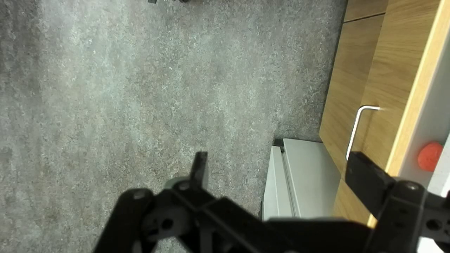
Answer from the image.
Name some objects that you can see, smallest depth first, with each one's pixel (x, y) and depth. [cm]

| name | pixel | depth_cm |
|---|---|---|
| wooden drawer cabinet | [388, 61] | 40.9 |
| red round object | [428, 157] | 45.2 |
| white refrigerator | [303, 179] | 89.7 |

